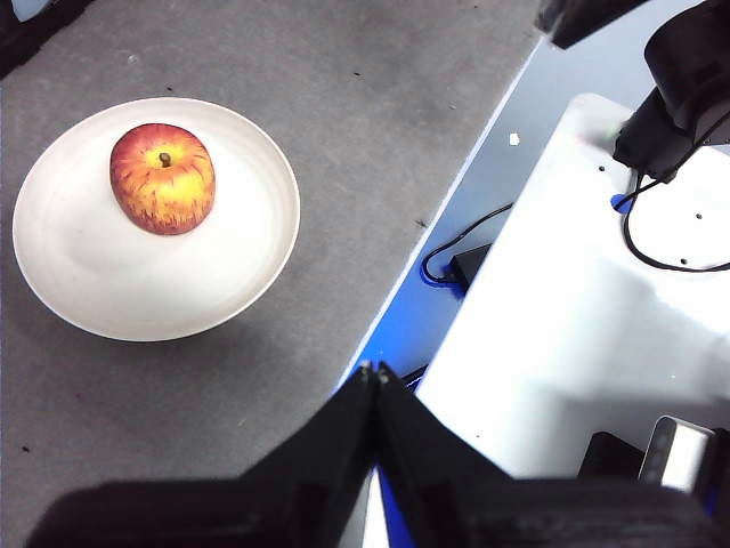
the surface at x=34, y=142 vs the apple at x=163, y=177 nearer:
apple at x=163, y=177
camera depth of the plate at x=103, y=275 (millimeters):
377
measured depth of the surface at x=221, y=469 (millimeters):
343
estimated depth of the surface at x=423, y=409 (millimeters):
103
camera-to-surface at x=21, y=354 distance (millimeters):
357
sensor-to-surface at x=472, y=436 distance (millimeters):
364
the surface at x=26, y=513 depth (from camera) (millimeters):
321
